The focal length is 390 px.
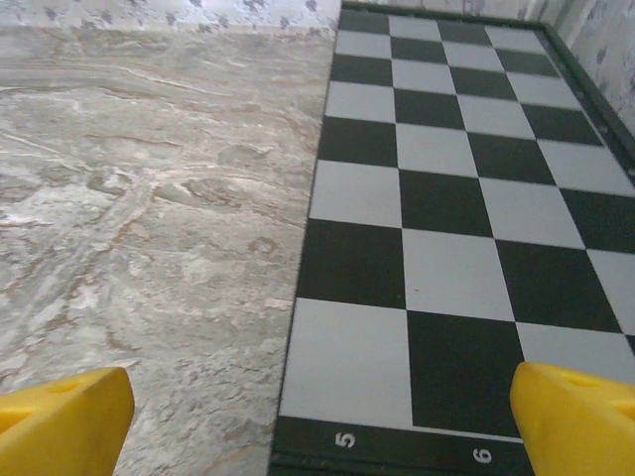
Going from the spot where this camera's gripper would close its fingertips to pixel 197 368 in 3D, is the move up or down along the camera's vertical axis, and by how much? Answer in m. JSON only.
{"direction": "down", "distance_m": 0.019}

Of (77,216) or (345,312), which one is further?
(77,216)

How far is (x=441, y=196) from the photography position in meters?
0.180

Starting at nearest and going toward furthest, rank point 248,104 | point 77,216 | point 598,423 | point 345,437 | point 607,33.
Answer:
point 598,423 < point 345,437 < point 77,216 < point 248,104 < point 607,33

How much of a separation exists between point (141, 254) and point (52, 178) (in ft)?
0.287

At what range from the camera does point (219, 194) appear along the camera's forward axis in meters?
0.229

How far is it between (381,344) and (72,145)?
9.34 inches

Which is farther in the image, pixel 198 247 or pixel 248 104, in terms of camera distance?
pixel 248 104

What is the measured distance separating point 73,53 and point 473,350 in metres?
0.383

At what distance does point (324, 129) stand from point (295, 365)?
0.131m

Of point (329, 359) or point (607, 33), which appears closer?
point (329, 359)

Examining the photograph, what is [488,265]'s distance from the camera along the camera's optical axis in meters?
0.156

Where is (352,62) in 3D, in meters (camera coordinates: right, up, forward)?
(0.023, 0.119, 0.261)

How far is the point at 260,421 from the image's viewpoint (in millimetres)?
150

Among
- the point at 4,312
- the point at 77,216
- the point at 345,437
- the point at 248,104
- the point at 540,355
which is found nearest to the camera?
the point at 345,437

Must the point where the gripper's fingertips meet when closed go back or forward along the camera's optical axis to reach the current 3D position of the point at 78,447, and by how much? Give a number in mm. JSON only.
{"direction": "back", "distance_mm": 18}

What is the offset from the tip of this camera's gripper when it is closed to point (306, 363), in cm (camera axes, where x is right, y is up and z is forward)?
(-0.5, -0.5, 3.2)

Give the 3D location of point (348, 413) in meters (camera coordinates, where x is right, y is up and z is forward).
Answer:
(0.009, -0.053, 0.116)

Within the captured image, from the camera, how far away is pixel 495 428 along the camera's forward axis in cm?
11.6

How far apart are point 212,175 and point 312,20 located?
9.98 inches

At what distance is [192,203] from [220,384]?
0.108 metres

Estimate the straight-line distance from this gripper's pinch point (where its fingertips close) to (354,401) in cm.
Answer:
3.0

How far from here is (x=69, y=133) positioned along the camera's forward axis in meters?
0.258

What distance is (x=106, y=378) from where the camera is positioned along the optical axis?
84 mm

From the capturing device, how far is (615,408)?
0.069 metres

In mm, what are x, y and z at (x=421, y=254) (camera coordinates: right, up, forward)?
(42, -6, 157)

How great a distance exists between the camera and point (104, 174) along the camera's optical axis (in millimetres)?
235
